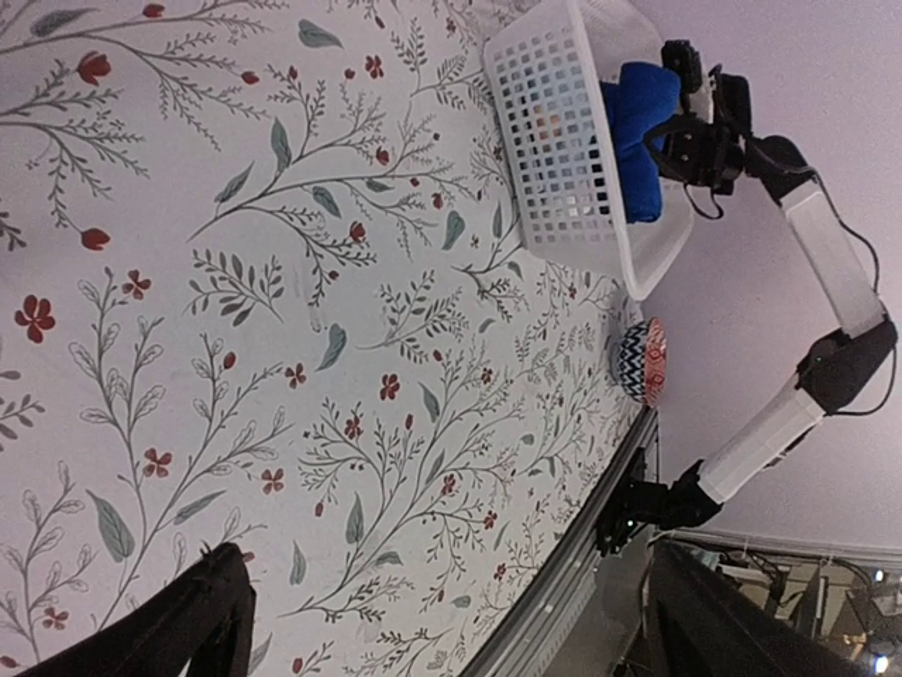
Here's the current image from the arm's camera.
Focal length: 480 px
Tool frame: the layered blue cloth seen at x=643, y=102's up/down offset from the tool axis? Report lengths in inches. 4.4 up
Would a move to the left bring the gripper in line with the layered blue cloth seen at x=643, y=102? No.
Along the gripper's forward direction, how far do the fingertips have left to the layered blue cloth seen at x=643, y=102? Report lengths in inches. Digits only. 13.9
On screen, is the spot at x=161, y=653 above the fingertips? No.
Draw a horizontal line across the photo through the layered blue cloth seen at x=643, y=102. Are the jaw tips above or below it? Below.
